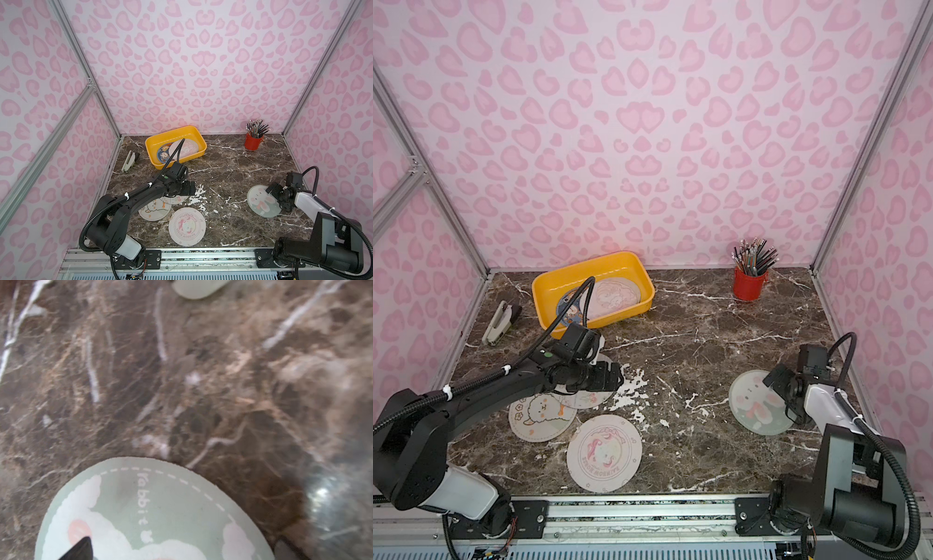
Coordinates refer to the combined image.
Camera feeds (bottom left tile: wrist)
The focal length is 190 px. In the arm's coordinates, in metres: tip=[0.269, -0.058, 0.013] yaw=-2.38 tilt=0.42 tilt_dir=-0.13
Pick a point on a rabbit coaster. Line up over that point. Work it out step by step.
Rabbit coaster: pixel (148, 514)
Going straight down, the gripper lands at: (186, 518)
Error right in the picture: about -0.023 m
Error up in the picture: about -0.003 m
Picture right, in the arm's axes = (cos(yaw), sin(yaw)) = (cos(-2.38), sin(-2.38)) = (-0.724, -0.690)
Picture up, in the arm's axes = (-sin(yaw), cos(yaw)) = (0.690, -0.724)
Move = error right * picture right + error up * picture up = -0.023 * (-0.724, -0.690) + (-0.003) * (0.690, -0.724) = (0.015, 0.018) m
Target = tip + move = (0.269, -0.058) + (0.015, 0.018) = (0.284, -0.040) m
Length of the move = sqrt(0.015^2 + 0.018^2) = 0.023 m
Lined up already (within 0.02 m)? 0.023 >= 0.02, so no
